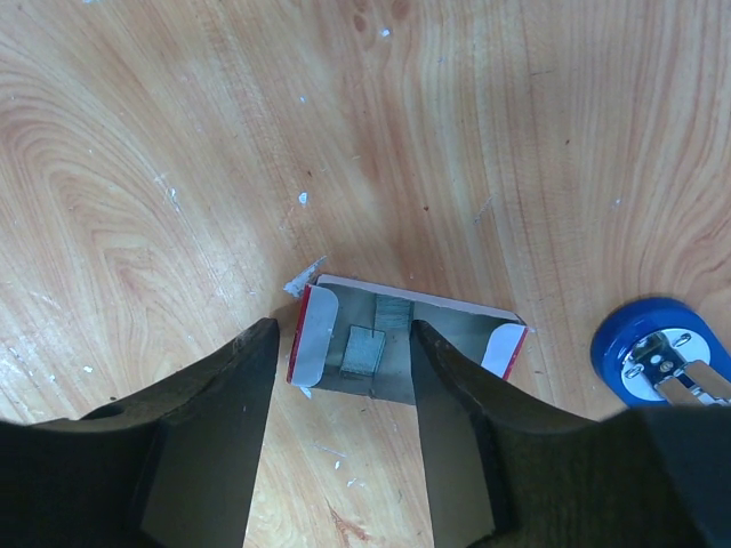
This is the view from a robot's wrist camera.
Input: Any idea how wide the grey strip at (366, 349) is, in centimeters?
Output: 1.2 cm
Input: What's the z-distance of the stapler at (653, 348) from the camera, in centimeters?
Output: 14.4 cm
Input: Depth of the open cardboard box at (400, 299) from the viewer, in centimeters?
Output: 14.3 cm
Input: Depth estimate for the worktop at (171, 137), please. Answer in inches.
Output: 5.1 in
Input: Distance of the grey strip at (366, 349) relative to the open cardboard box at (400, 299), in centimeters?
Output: 2.1 cm
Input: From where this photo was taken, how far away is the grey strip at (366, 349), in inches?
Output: 5.9 in
